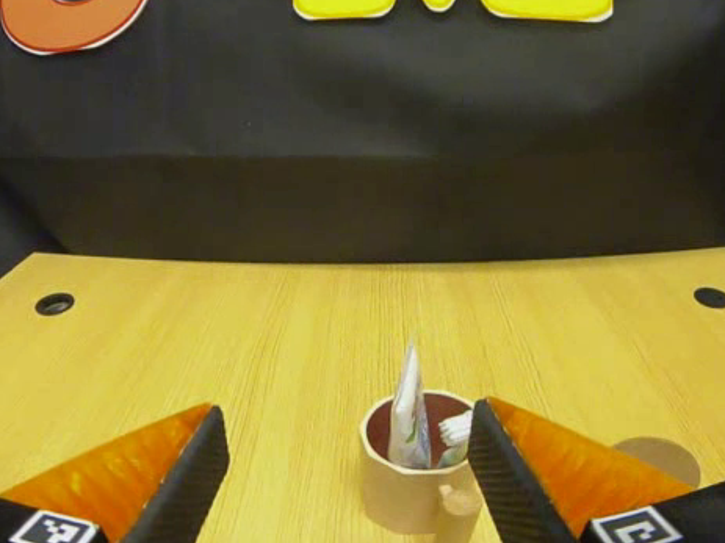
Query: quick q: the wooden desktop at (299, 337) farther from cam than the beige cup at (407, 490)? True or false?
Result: true
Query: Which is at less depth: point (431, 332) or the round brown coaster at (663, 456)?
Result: the round brown coaster at (663, 456)
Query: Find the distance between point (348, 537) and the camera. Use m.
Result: 0.291 m
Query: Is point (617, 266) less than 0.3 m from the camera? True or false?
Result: false
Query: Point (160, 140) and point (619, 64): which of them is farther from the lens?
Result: point (160, 140)
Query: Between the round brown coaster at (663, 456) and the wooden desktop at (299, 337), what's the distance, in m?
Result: 0.358 m
